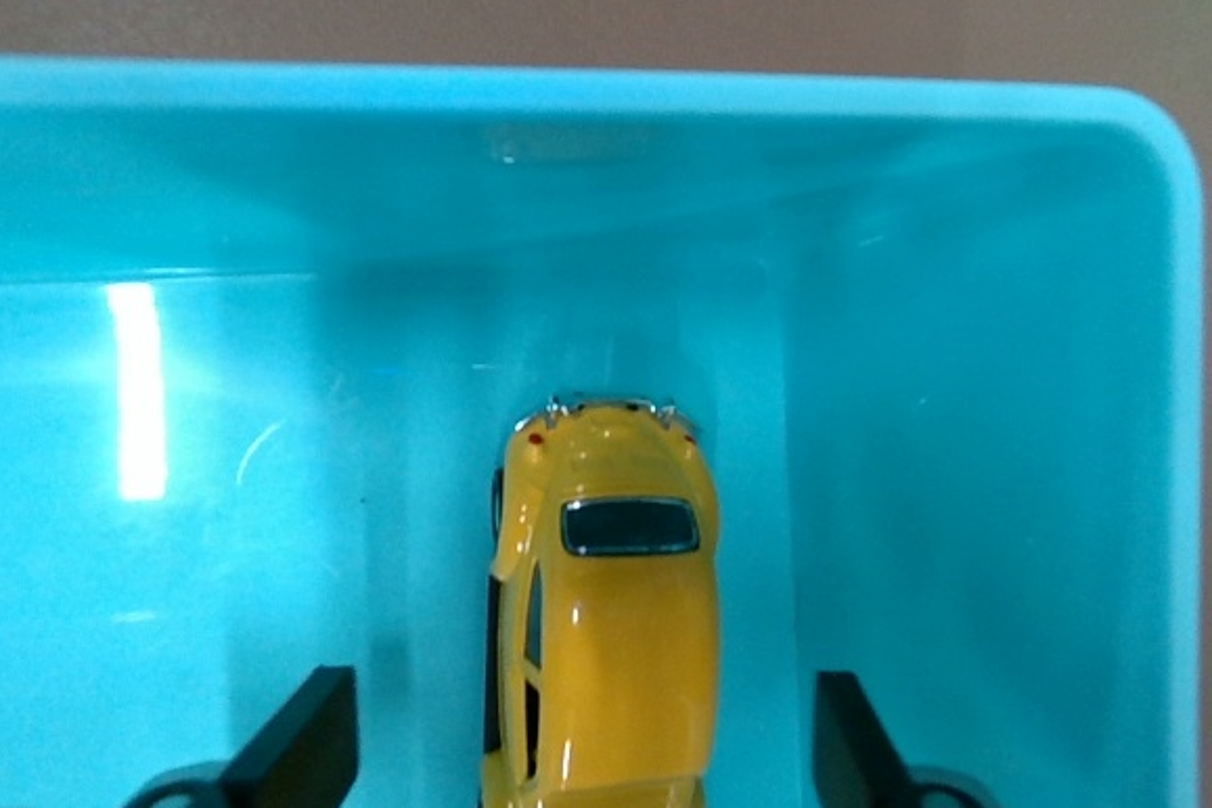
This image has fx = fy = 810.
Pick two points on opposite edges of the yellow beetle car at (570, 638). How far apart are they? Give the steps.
Actual size ≈ 4.6 cm
Endpoints: (489, 635), (719, 644)
Size in the image = √((719 - 489)² + (644 - 635)²) = 230 px
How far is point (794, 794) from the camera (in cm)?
19.5
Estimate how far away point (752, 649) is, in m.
0.189
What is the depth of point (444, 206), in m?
0.114
